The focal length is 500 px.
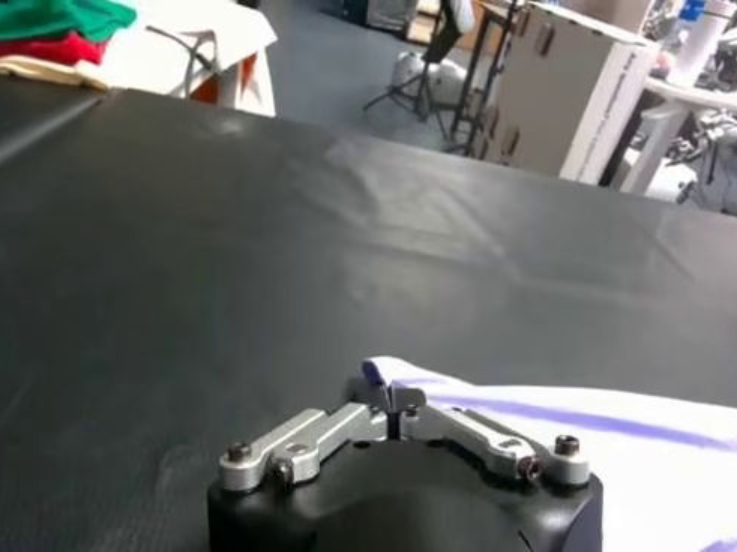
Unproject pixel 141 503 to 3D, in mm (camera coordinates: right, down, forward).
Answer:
(-79, 80, 171)

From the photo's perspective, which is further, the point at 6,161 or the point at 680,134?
the point at 680,134

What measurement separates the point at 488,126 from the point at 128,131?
5.341ft

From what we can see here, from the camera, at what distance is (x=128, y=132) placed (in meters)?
0.399

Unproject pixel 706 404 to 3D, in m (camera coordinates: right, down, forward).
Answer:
(0.192, 0.073, 0.276)

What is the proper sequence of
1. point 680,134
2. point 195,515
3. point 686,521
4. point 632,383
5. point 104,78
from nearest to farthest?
1. point 195,515
2. point 686,521
3. point 632,383
4. point 104,78
5. point 680,134

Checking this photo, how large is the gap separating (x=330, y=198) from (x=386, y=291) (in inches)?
4.43

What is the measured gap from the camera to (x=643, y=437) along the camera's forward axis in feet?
0.837

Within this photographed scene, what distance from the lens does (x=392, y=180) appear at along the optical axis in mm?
424

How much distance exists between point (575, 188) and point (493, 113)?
4.686ft

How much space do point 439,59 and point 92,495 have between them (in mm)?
3840

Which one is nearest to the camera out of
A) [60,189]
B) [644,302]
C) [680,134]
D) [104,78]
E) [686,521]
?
[686,521]

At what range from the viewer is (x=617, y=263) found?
0.390 meters

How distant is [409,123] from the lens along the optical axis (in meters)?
3.231

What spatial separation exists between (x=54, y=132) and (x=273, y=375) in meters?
0.292

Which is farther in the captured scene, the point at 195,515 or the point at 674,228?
the point at 674,228

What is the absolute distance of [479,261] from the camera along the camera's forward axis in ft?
1.146

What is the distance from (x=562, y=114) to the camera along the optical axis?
1.278m

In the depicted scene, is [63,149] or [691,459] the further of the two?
[63,149]

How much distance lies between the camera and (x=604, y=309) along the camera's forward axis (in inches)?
13.10

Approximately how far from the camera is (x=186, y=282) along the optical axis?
0.269 meters

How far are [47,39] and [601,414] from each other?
542 mm

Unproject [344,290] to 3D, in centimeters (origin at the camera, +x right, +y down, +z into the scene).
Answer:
(-1.4, 0.8, 29.1)
